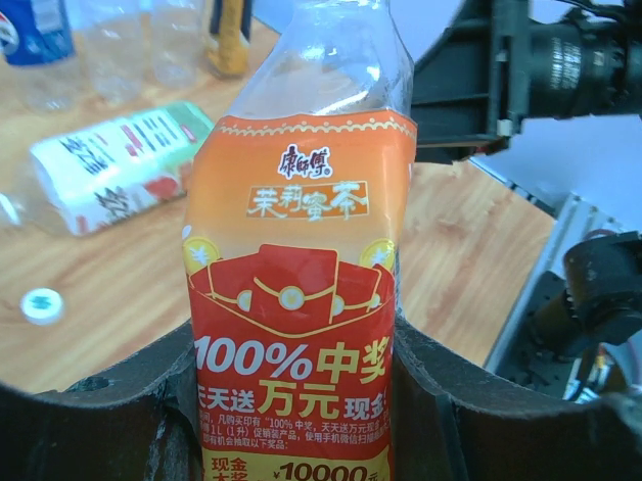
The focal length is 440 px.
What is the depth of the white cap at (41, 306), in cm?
38.1
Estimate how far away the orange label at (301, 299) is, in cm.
8.8
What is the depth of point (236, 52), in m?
0.617
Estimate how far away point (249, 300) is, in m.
0.087
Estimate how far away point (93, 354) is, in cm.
37.3
